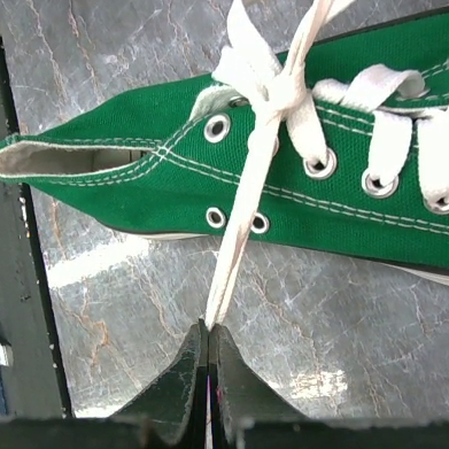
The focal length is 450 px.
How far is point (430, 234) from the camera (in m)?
0.129
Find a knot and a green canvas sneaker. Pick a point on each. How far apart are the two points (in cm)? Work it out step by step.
Knot: pixel (285, 88), depth ≈ 12.0 cm
Green canvas sneaker: pixel (426, 155), depth ≈ 11.6 cm
Difference across the image ≈ 4.1 cm
Depth difference = 12.0 - 11.6 = 0.4 cm
Straight-line distance = √(difference across the image² + depth difference²) = √(4.1² + 0.4²) = 4.1 cm
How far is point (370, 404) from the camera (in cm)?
18.0
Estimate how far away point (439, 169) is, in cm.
11.5
